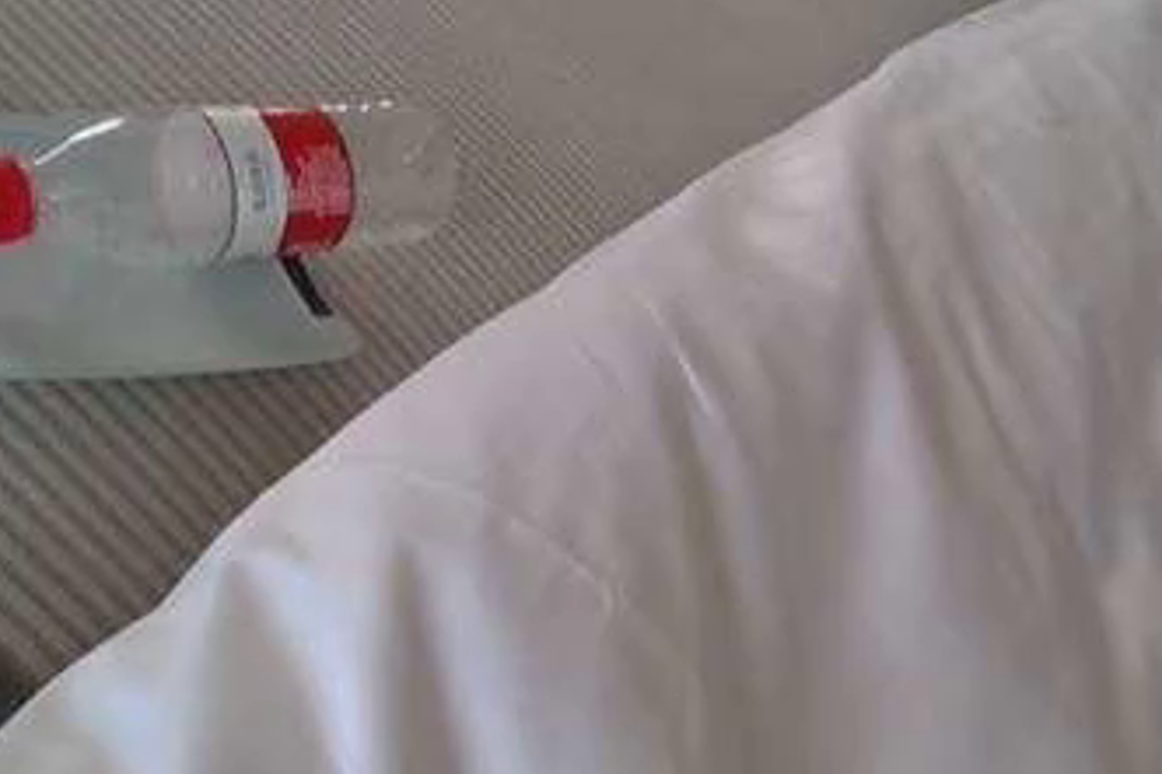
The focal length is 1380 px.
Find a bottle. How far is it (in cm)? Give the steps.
Location: (173, 187)
Endpoints: (200, 108), (205, 262)
Size in the image = sqrt((205 - 200)^2 + (262 - 108)^2) = 154 px
Physical size: about 6.2 cm
Distance from the camera = focal length * physical size / size in the image = 1380 * 6.2 / 154 = 55.6 cm
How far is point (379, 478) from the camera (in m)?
0.346
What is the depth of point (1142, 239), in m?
0.732
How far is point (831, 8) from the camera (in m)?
1.158
